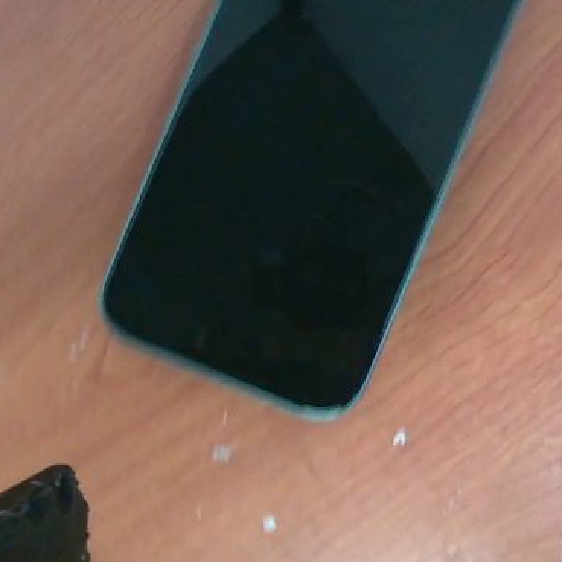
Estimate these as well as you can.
- Please check if the fingers are aligned to the phone within 0.02 m.
= Nope.
- In the approach direction, what's the distance between the fingertips and the phone (metres)? Number only.
= 0.080
